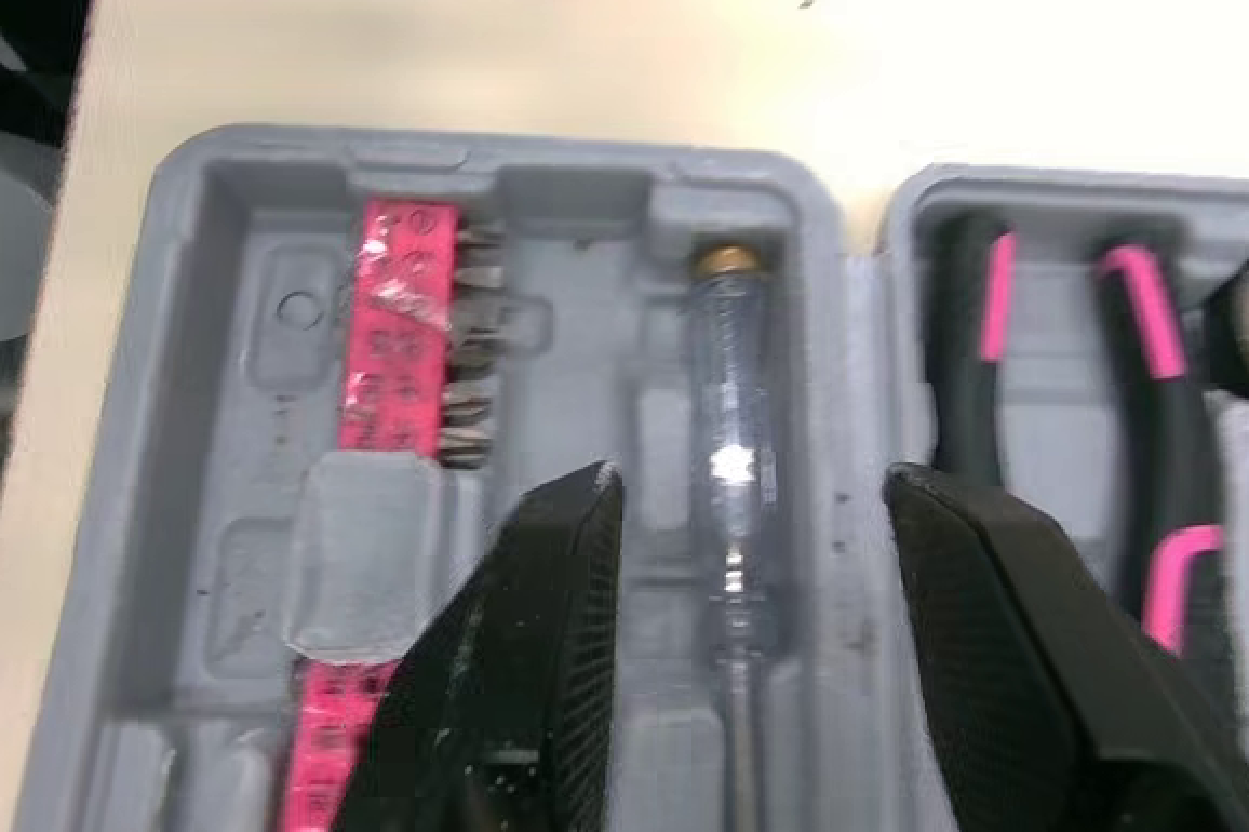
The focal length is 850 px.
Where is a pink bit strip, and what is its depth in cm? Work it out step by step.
Pixel: (1159, 329)
Edges: (1119, 247), (1180, 374)
Size in the image = sqrt((1180 - 1119)^2 + (374 - 247)^2) = 141 px
Actual size: about 2.6 cm
Distance = focal length * actual size / size in the image = 850 * 2.6 / 141 = 15.7 cm
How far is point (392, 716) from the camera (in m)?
0.060
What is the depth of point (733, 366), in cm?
14.5
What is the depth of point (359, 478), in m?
0.130
